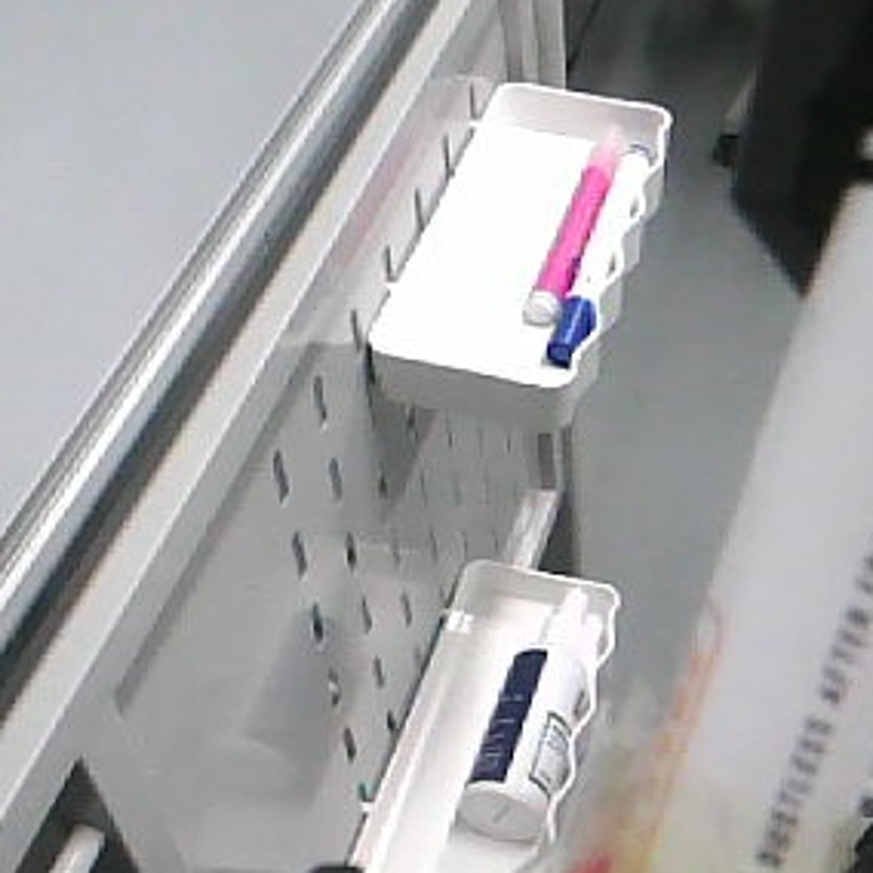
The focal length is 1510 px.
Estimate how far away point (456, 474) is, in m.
0.75
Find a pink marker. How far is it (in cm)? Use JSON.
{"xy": [579, 219], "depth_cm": 67.0}
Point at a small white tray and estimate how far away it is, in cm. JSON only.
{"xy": [456, 345], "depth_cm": 60.6}
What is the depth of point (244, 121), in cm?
44.7
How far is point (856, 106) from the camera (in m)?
0.10
